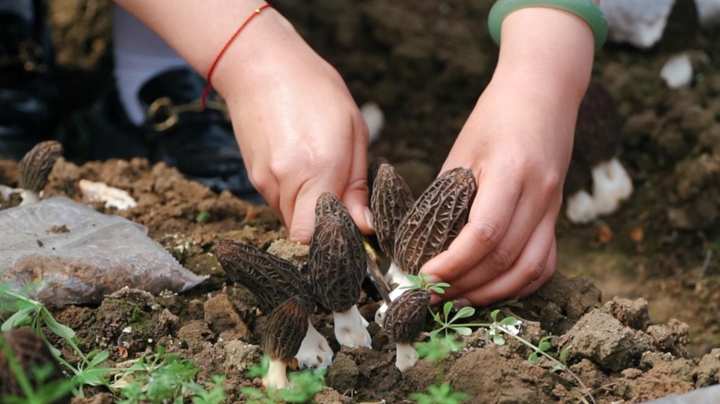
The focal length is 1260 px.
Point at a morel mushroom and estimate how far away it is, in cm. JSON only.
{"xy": [432, 225], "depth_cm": 66.3}
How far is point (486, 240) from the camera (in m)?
0.642
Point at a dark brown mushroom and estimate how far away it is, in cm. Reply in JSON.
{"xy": [339, 268], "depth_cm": 62.8}
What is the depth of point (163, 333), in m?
0.646
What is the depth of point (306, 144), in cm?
70.8
